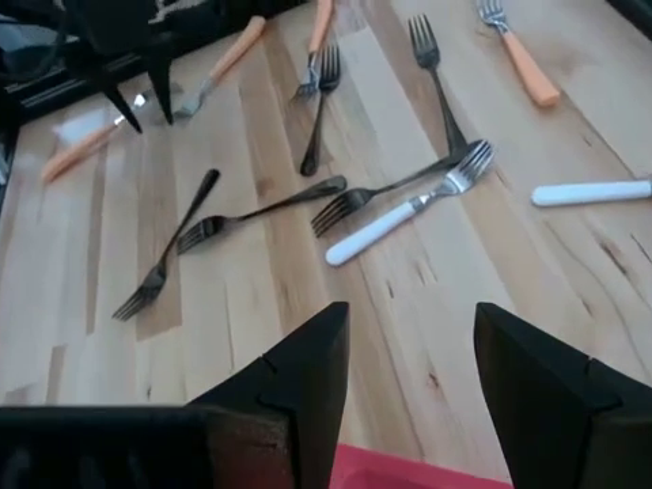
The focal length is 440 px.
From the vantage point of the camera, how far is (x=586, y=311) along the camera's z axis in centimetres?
29.0

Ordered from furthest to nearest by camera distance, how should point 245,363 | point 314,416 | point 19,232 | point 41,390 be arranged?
point 19,232
point 41,390
point 245,363
point 314,416

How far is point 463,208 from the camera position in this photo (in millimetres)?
363

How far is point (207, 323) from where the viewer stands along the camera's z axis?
1.283 ft

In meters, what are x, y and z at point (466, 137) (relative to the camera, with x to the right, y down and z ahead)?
(0.130, -0.099, 0.398)

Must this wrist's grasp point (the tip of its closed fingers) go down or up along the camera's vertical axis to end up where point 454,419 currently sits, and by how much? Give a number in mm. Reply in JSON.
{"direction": "down", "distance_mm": 98}

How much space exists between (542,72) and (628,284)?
21.5 centimetres

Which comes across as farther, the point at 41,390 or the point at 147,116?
the point at 147,116

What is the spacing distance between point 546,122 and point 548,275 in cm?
15.1

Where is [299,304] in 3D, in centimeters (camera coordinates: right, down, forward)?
(-2.1, 5.0, 37.0)

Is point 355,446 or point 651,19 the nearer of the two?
point 355,446

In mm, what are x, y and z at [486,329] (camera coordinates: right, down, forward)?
(36, 19, 96)

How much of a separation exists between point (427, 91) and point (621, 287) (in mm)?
263

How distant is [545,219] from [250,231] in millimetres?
261

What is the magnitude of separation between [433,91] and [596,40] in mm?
164

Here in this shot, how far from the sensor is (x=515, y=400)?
0.081 meters

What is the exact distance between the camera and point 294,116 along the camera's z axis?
490 mm

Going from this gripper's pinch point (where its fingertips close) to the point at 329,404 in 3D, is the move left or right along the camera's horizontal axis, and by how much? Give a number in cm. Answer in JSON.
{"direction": "left", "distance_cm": 2.1}

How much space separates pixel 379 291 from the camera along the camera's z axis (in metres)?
0.351

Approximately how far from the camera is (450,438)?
28.2 centimetres

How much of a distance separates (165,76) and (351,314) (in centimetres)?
31.3

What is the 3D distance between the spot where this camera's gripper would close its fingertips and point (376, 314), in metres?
0.238

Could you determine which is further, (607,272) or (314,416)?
(607,272)

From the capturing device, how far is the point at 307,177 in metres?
0.438

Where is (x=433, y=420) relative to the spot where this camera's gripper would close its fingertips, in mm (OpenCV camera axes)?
(51, 100, 184)

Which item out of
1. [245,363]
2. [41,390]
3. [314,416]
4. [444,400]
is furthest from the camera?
[41,390]

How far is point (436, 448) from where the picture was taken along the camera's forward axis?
0.924ft
